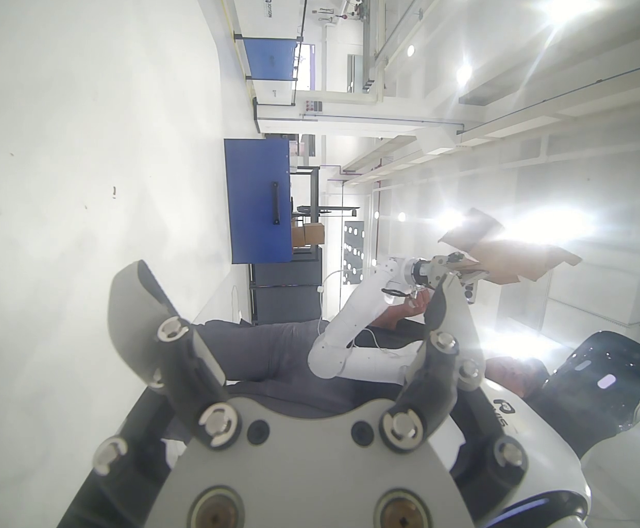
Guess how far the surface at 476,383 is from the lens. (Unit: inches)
3.1 in
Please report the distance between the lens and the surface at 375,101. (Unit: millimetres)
5379 mm
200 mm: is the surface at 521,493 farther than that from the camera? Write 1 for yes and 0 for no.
1
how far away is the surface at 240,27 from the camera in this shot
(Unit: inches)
133.6 in
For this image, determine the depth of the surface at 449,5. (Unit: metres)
3.955 m
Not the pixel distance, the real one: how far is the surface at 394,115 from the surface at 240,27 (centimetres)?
352.4 cm
